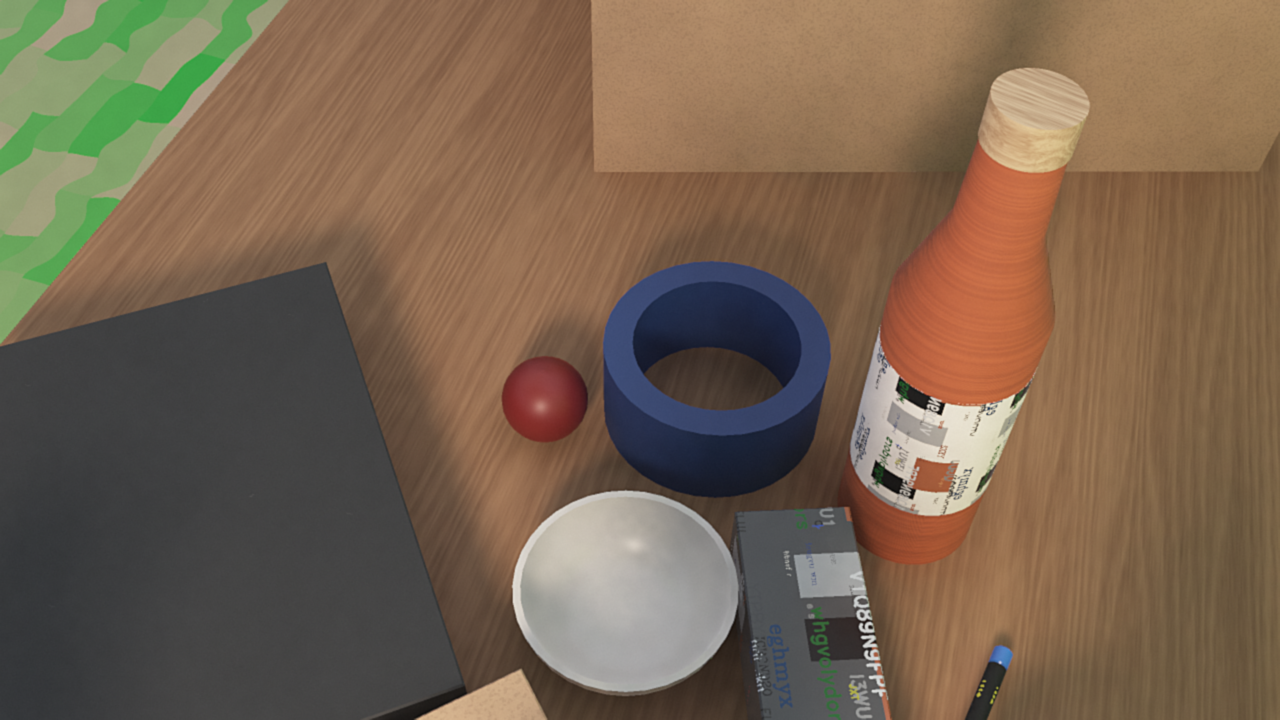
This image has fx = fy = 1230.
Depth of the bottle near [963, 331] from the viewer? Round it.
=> 43 centimeters.
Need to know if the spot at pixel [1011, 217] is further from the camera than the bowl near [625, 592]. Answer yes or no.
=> No.
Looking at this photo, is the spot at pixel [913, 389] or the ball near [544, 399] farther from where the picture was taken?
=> The ball near [544, 399].
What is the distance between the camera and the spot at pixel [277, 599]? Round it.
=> 47 centimeters.
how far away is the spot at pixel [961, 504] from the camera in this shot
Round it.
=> 51 centimeters.
